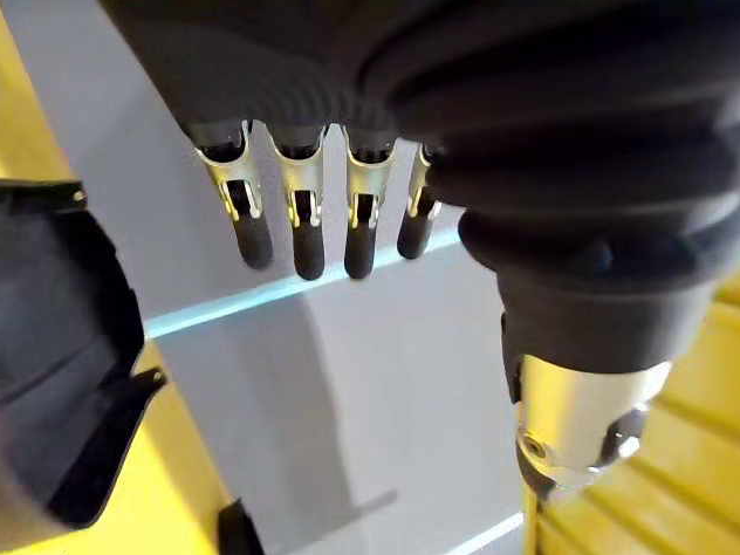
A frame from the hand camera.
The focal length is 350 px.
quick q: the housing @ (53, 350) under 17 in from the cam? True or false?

true

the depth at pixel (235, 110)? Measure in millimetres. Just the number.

78

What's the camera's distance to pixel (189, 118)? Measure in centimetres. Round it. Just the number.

8

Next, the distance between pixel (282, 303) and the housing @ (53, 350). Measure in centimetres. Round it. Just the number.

42

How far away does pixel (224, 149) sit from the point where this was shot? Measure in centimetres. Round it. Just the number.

11

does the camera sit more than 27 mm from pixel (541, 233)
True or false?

true

